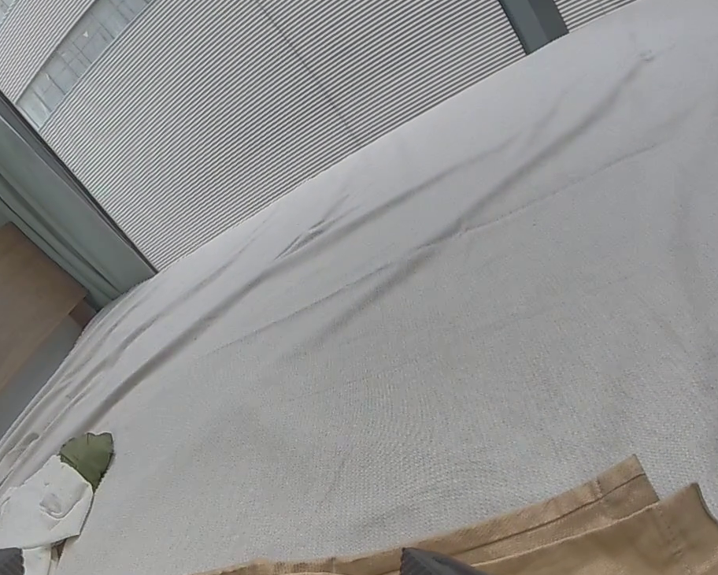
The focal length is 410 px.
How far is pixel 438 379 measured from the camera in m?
0.292

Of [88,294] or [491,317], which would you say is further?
[88,294]

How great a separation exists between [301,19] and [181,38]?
0.331m

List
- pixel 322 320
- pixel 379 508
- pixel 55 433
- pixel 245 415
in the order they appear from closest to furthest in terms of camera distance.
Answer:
1. pixel 379 508
2. pixel 245 415
3. pixel 322 320
4. pixel 55 433

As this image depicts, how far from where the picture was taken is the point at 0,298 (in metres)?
0.902

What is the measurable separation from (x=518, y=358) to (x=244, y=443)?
0.749 feet

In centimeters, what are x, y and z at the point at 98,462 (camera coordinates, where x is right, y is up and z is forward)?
(-30.3, -20.9, 38.8)

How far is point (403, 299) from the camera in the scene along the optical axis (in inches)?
15.46

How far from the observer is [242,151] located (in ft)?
3.767

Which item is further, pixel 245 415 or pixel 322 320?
pixel 322 320

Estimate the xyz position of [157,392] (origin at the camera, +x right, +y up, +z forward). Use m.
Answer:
(-0.269, -0.141, 0.494)

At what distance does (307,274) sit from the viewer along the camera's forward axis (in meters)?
0.549

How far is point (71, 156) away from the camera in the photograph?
1.105 m

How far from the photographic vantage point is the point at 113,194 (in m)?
1.177

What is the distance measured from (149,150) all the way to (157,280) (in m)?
0.414

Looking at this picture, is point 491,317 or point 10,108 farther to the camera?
point 10,108

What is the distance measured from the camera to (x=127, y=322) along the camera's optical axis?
2.911 feet

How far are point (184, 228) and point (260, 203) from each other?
0.271 metres

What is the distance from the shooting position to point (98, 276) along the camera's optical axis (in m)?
1.187

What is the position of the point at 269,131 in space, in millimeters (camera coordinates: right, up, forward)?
(-231, 447, 1128)

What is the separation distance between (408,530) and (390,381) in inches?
4.84

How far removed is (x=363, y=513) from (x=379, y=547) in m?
0.027

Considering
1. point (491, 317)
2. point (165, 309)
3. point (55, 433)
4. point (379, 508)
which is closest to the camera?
point (379, 508)
